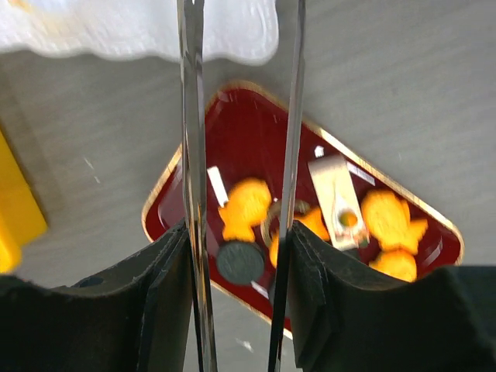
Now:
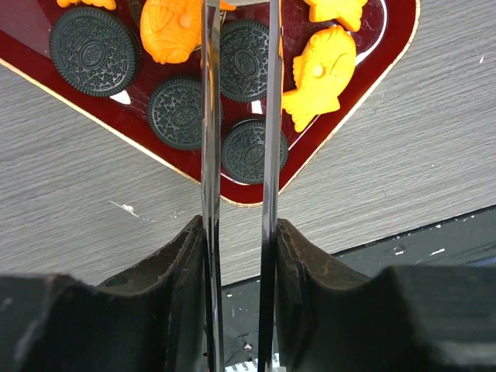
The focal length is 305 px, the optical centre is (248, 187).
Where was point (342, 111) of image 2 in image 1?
hidden
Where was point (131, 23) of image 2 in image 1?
[262, 243]
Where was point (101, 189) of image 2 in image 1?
[231, 332]
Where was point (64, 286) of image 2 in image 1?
on the gripper
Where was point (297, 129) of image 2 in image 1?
hidden
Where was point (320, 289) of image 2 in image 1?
on the gripper
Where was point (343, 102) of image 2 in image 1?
hidden
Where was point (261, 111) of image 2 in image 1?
hidden
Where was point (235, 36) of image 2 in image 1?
hidden
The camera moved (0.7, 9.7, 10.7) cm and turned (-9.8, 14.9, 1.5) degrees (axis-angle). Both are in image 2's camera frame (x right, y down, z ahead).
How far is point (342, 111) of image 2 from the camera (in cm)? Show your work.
Same point in image 1: hidden, so can't triangulate
Depth ~ 19.2 cm
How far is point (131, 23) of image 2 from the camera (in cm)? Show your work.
Same point in image 1: (262, 243)
Lens distortion: small
Corrected for the turn = (262, 243) rotated by (9.8, -14.9, -1.5) degrees = (183, 191)
Shift in y = 191 - 23 = 168 px
Pixels from centre = 191 - 187 = 4 px
Depth = (focal length * move down - pixels from centre * move ahead) / shift = (305 * 9.7 - 4 * 10.7) / 168 = (2958.5 - 42.8) / 168 = 2915.7 / 168 = 17.4 cm
